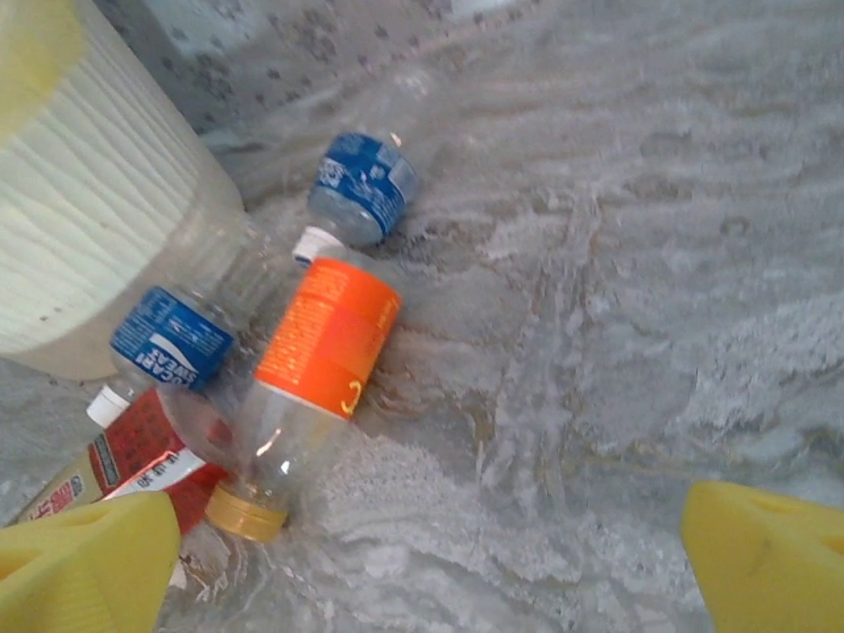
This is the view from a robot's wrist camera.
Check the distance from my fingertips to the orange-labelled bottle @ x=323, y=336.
0.185 metres
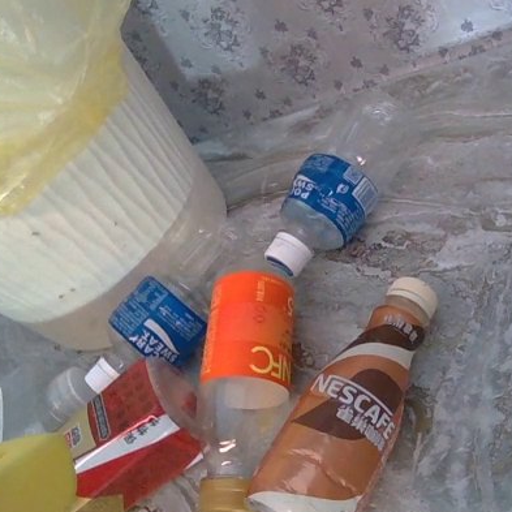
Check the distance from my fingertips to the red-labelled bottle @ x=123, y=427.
0.248 metres
